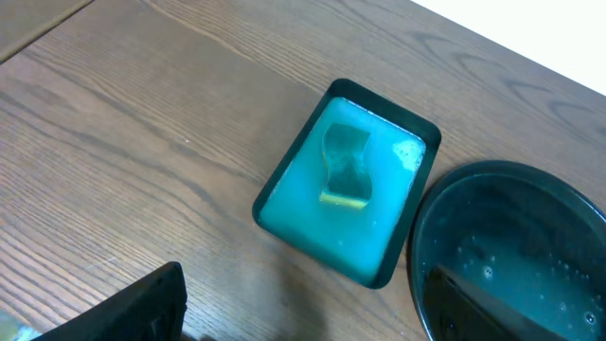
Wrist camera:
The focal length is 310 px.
Seen from the wrist camera, the green sponge is offset from the fingertips by 2 inches right.
The forward offset of the green sponge from the gripper's fingertips along the gripper's axis is 11 inches.
